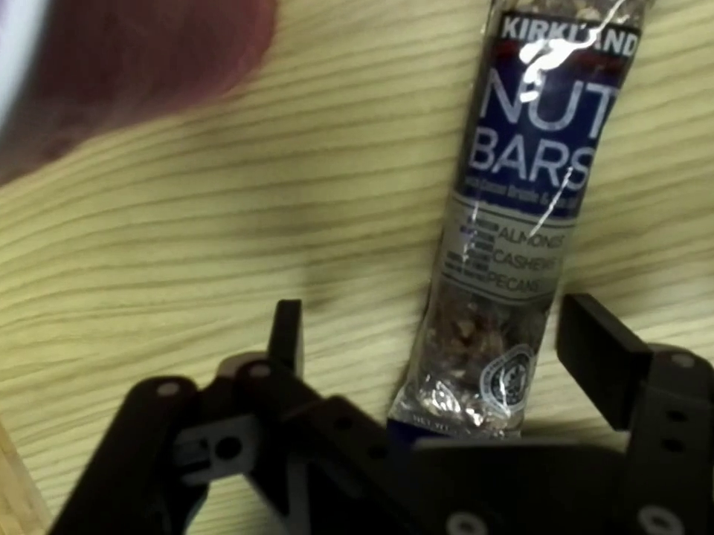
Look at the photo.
Operator: Work out whether the point at (x=405, y=328) or the point at (x=494, y=119) is the more distant one.
1) the point at (x=494, y=119)
2) the point at (x=405, y=328)
Robot: 2
Operator: What is the depth value of the nut bar at (x=497, y=245)?
1) 266 millimetres
2) 490 millimetres
3) 144 millimetres
Robot: 3
Operator: What depth would a depth sensor at the camera report for the point at (x=291, y=198)?
1) 80 millimetres
2) 252 millimetres
3) 117 millimetres
4) 172 millimetres
Robot: 4
Operator: dist the point at (x=405, y=328) to the nut bar at (x=497, y=245)?
1) 234 millimetres
2) 49 millimetres
3) 107 millimetres
Robot: 2
Operator: Which has the larger depth value, the point at (x=683, y=406) or the point at (x=457, y=384)?
1) the point at (x=457, y=384)
2) the point at (x=683, y=406)
Robot: 1
Operator: Measure the point at (x=431, y=381) to the point at (x=236, y=70), straight line.
1) 319 millimetres
2) 187 millimetres
3) 546 millimetres
4) 109 millimetres
Robot: 4
